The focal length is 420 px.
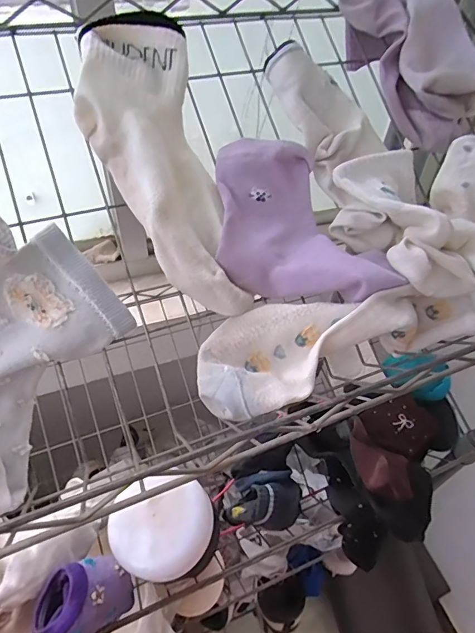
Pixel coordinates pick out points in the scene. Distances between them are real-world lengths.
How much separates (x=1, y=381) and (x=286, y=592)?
888 mm

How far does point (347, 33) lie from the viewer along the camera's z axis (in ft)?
1.364

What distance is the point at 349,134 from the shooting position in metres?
0.352

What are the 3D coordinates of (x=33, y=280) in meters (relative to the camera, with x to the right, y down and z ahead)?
(-0.135, -0.024, 0.277)

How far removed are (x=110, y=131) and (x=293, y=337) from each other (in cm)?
19.7

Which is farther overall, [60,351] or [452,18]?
[452,18]

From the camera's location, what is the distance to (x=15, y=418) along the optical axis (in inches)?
10.11

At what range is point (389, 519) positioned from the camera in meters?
0.459

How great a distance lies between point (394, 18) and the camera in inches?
14.71

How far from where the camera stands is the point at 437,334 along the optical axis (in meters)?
0.333

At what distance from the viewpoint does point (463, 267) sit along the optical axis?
1.020 feet

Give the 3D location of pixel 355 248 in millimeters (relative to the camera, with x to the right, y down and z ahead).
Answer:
(99, -57, 349)

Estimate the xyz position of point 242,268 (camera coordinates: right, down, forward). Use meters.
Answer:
(0.003, -0.035, 0.305)

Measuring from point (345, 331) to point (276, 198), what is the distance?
12.2 cm

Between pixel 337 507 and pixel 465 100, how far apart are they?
17.85 inches

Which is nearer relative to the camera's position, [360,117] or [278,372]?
[278,372]

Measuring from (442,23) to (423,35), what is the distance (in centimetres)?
1.7

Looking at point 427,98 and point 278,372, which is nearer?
point 278,372

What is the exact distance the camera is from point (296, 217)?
0.336 m

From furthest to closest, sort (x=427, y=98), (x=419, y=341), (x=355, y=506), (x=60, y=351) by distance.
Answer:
(x=355, y=506) → (x=427, y=98) → (x=419, y=341) → (x=60, y=351)

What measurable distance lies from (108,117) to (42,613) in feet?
1.428

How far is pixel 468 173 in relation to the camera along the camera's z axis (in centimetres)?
34.1

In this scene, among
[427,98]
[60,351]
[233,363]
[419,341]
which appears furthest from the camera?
[427,98]
